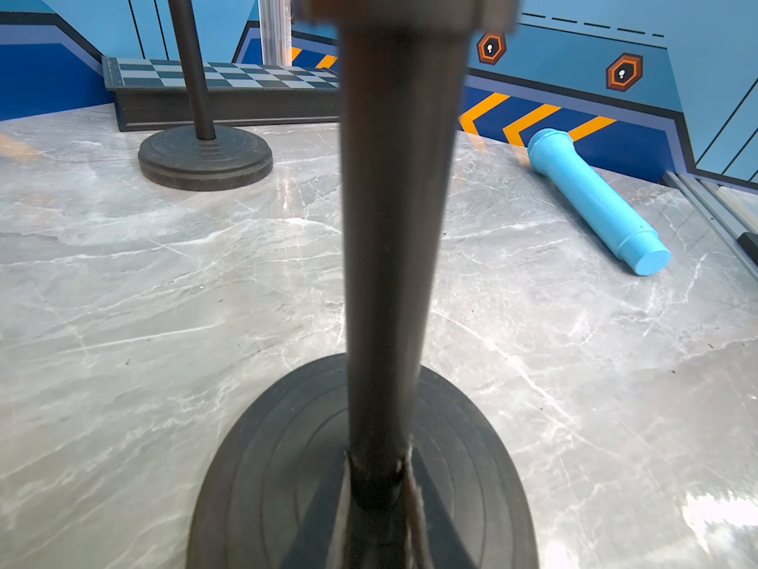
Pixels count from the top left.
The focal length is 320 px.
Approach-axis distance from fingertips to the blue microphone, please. Approximately 23.5 centimetres.
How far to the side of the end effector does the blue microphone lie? 20.6 centimetres right.
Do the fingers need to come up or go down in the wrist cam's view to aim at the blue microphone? Up.
